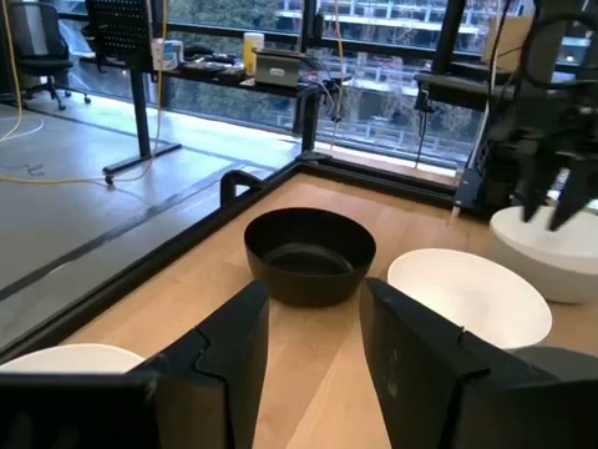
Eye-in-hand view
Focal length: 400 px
How deep is the white bowl seen at (460, 284) relative to the fingertips, in the gripper's pointing direction?
[A] 32.4 cm [B] 14.9 cm
-> [A]
Check whether the black bowl seen at (310, 248) sits less than 100 cm away from the jaw tips.
[A] Yes [B] No
-> [A]
Should the hand be moved left or right to match up with the white bowl seen at (460, 284)?
[A] left [B] right
-> [B]
